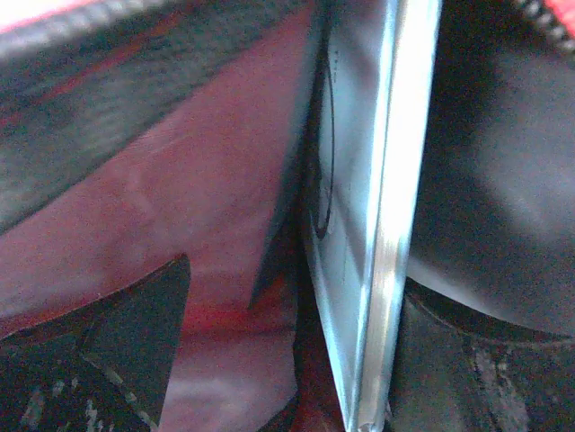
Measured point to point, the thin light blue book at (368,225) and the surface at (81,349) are 6.8 cm apart.
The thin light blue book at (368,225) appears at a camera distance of 8.4 cm.
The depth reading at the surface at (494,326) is 7.3 cm.
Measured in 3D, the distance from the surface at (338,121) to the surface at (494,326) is 6.9 cm.
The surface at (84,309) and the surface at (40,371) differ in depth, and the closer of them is the surface at (40,371).
